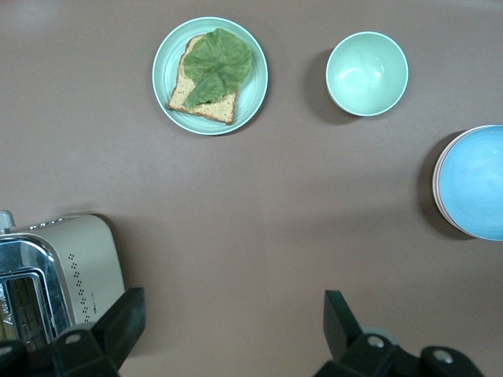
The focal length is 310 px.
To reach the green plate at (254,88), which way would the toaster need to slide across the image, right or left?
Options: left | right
right

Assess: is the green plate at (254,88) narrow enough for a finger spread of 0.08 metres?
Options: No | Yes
No

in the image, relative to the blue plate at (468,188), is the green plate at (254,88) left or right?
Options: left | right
left

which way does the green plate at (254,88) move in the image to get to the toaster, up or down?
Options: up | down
down

